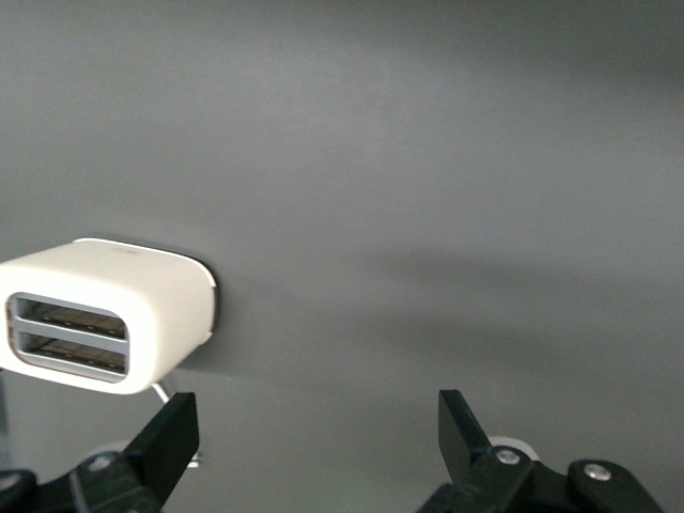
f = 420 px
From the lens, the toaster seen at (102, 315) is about 0.478 m away.
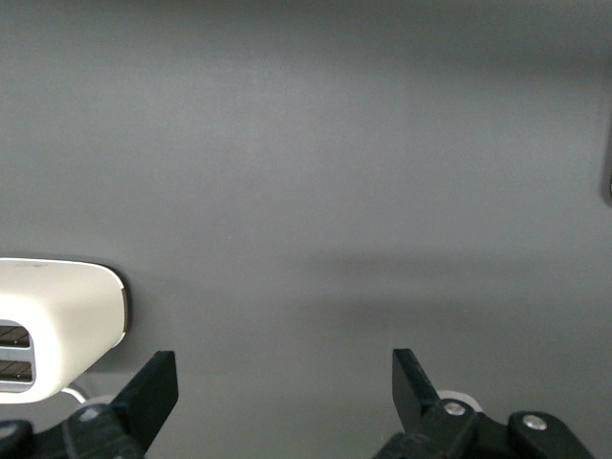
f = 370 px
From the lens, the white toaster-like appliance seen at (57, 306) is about 0.423 m away.
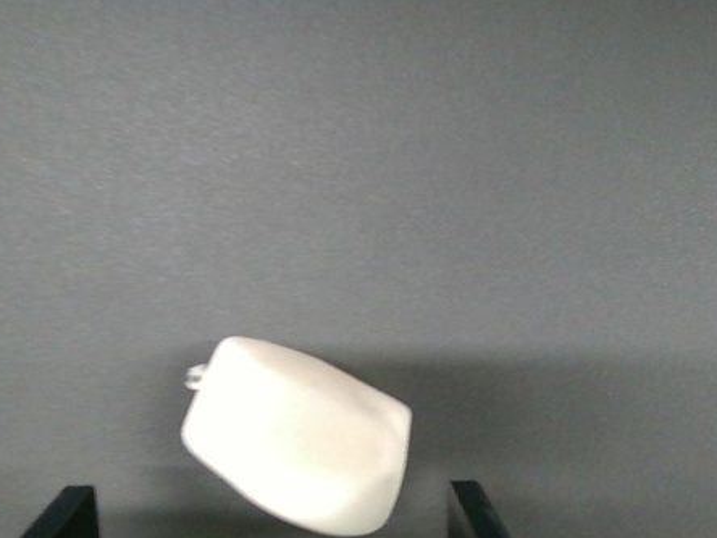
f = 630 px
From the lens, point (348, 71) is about 0.192 m away.
